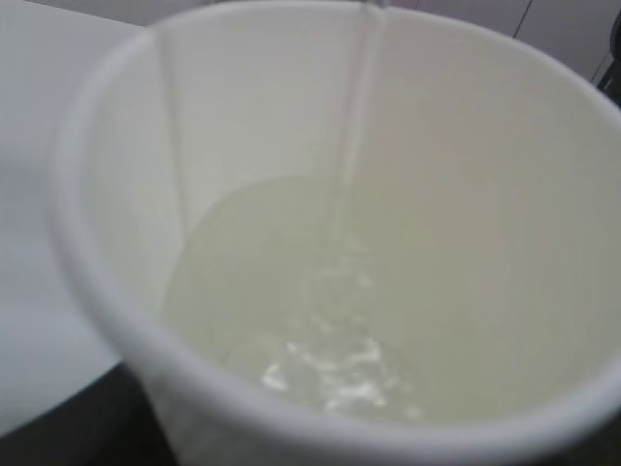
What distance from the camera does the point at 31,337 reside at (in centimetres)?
21.2

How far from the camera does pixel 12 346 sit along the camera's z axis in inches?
8.18

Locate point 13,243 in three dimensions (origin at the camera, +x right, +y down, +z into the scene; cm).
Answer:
(-15.4, 1.3, 25.0)

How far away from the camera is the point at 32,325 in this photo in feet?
0.712

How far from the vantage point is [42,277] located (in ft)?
0.779

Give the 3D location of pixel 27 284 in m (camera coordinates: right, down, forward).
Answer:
(-0.136, 0.033, 0.232)

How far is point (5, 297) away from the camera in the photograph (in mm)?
225

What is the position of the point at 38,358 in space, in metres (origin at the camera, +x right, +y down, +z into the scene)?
(-0.116, 0.060, 0.206)

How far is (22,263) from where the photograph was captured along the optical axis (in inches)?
9.52

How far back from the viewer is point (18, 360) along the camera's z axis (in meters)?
0.204

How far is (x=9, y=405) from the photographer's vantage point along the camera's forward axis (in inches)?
7.44

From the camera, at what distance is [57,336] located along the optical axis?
0.215m
